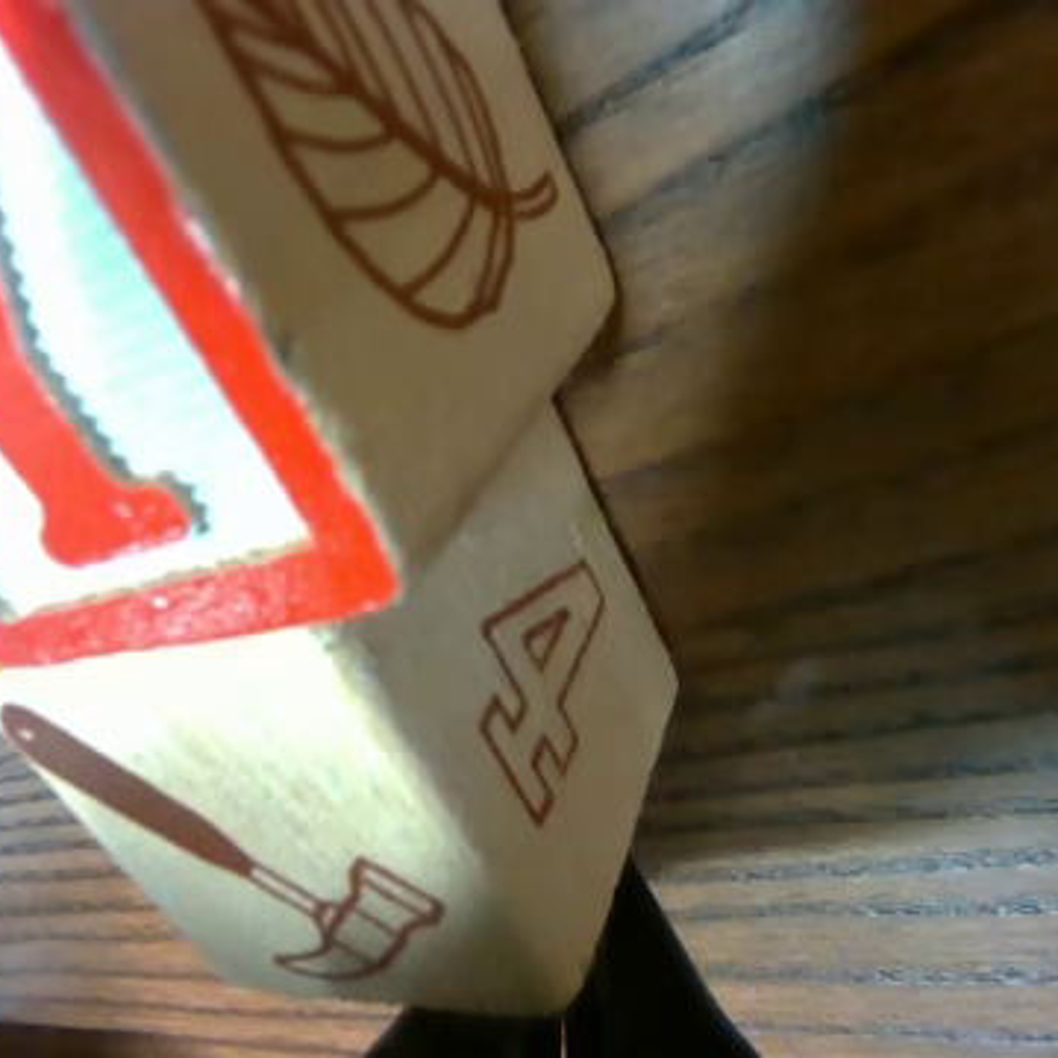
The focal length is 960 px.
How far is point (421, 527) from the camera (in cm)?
4.2
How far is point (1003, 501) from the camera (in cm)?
6.1
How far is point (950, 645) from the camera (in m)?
0.069
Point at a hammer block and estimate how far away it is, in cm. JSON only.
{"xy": [354, 783], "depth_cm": 5.0}
